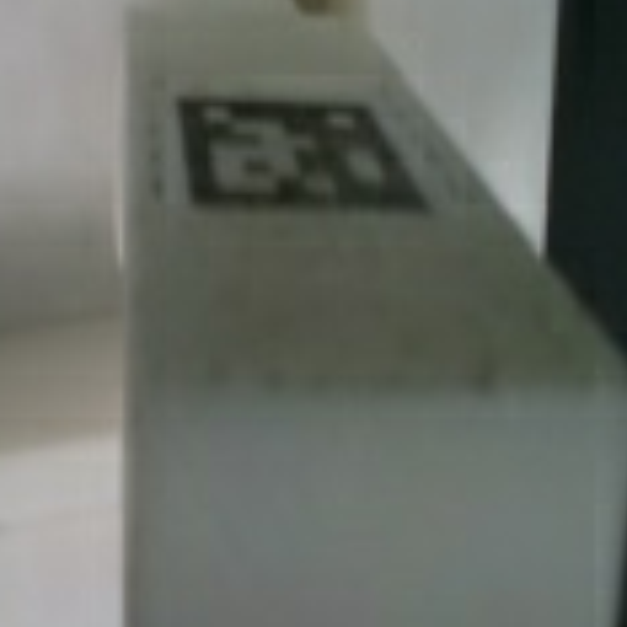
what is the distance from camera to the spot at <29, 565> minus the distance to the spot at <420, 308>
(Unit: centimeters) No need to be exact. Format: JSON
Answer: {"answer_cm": 6}
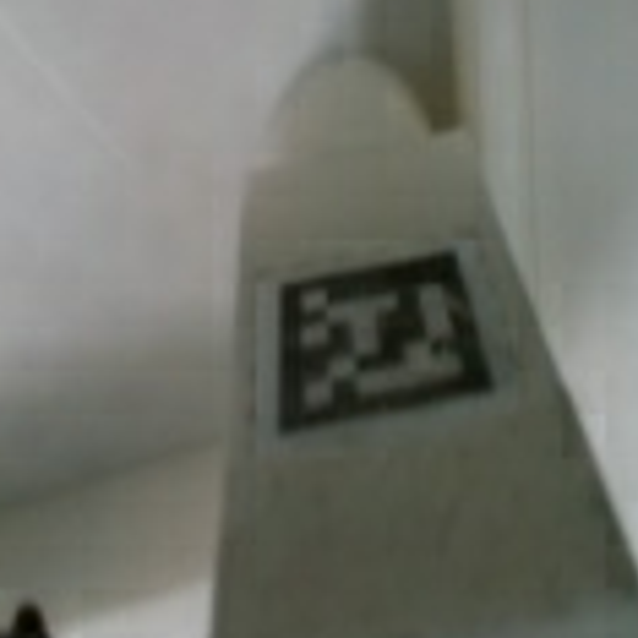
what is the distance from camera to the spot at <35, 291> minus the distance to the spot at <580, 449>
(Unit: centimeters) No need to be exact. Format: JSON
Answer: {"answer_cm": 7}
